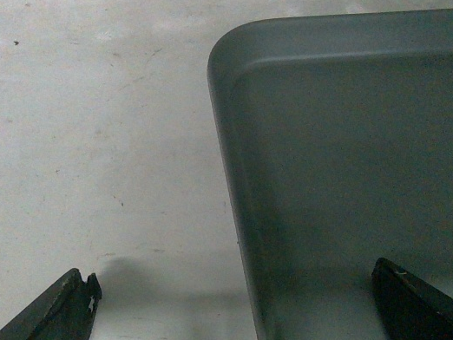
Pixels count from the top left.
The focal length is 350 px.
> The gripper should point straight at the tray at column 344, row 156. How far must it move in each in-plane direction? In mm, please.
That's 48 millimetres to the right and 17 millimetres up.
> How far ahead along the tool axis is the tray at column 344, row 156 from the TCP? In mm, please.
Still 46 millimetres.
